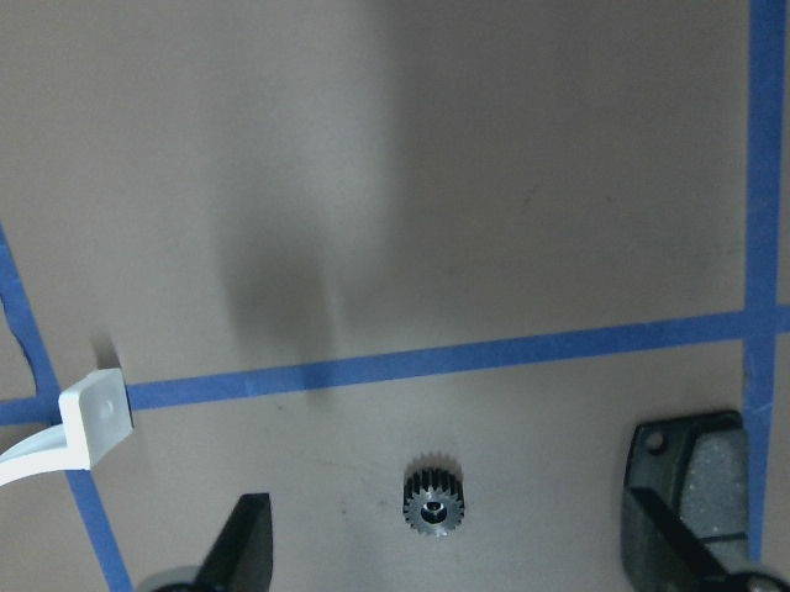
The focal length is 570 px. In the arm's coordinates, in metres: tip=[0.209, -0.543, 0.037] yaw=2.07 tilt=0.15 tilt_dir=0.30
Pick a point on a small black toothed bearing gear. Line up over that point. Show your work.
Small black toothed bearing gear: pixel (432, 490)
Spot straight below the gripper: (437, 430)
Gap right in the picture ~ -0.002 m
Gap up in the picture ~ -0.018 m
Picture right, in the arm's axes = (cos(yaw), sin(yaw)) = (cos(2.07), sin(2.07)) = (-0.479, 0.878)
Picture up, in the arm's axes = (-sin(yaw), cos(yaw)) = (-0.878, -0.479)
Move = gap right * picture right + gap up * picture up = -0.002 * (-0.479, 0.878) + (-0.018) * (-0.878, -0.479) = (0.017, 0.007) m
Goal = tip + move = (0.209, -0.543) + (0.017, 0.007) = (0.226, -0.536) m
Distance to move = sqrt(0.017**2 + 0.007**2) = 0.018 m
Lined up already (within 0.02 m)? 0.018 < 0.02, so yes
